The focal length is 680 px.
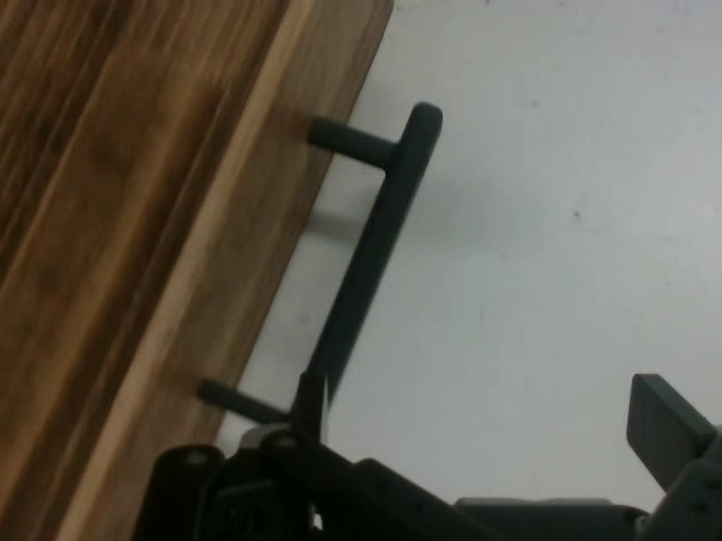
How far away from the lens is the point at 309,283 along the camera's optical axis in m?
0.375

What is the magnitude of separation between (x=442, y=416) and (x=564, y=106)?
0.581 feet

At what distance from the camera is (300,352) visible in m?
0.369

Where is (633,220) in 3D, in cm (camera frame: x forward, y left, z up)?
(35.1, -13.8, 2.5)

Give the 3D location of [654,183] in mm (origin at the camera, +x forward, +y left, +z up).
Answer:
(353, -150, 44)

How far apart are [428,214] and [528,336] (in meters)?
0.083

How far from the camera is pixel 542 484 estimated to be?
0.335 metres

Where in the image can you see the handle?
(378, 224)

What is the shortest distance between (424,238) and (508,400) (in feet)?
0.311

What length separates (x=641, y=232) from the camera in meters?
0.349

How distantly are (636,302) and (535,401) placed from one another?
0.071 metres

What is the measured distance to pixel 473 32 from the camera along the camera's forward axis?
38.3 centimetres

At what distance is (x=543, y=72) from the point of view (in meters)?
0.372

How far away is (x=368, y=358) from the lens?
1.181 feet

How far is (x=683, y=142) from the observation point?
35.5 centimetres
